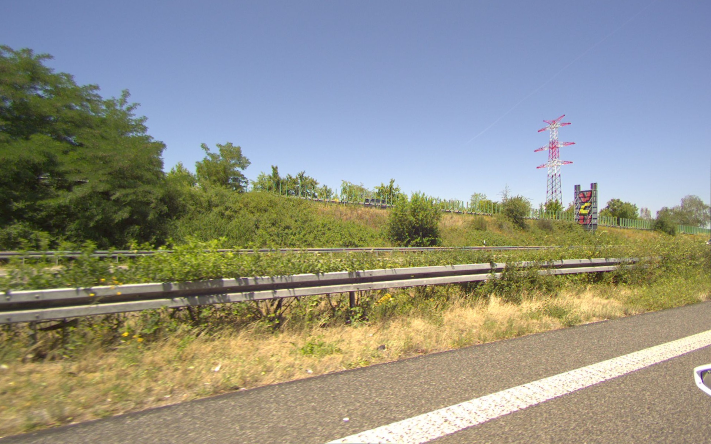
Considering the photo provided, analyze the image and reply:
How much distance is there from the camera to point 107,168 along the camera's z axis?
21.2 m

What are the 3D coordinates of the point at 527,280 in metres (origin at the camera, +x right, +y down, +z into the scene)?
(3.58, 1.13, 7.70)

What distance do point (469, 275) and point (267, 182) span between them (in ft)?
130

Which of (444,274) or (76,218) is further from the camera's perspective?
(76,218)

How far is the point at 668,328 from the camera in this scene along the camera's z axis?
220 inches

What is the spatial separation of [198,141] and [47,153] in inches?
493

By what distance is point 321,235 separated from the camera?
30.3m

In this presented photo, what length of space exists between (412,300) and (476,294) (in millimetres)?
1400

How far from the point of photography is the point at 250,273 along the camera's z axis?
509 centimetres

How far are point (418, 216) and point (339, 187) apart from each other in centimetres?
1803

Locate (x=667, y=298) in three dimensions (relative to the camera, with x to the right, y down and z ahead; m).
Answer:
(6.59, 1.51, 7.76)

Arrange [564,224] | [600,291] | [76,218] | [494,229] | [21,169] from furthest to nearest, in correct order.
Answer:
[564,224]
[494,229]
[76,218]
[21,169]
[600,291]

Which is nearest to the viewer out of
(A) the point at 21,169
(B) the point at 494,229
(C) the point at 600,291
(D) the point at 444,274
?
(D) the point at 444,274

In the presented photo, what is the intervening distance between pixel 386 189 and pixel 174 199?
3079cm

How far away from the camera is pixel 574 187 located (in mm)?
50620

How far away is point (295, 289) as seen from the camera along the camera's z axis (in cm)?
513

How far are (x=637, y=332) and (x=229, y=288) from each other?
581 cm

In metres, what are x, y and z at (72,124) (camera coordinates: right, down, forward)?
(-18.31, -6.18, 23.36)

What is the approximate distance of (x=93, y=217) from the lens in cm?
2120

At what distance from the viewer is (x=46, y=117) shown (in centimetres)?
2459

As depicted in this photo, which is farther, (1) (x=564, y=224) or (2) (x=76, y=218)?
(1) (x=564, y=224)

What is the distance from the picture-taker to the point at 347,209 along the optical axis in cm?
3810
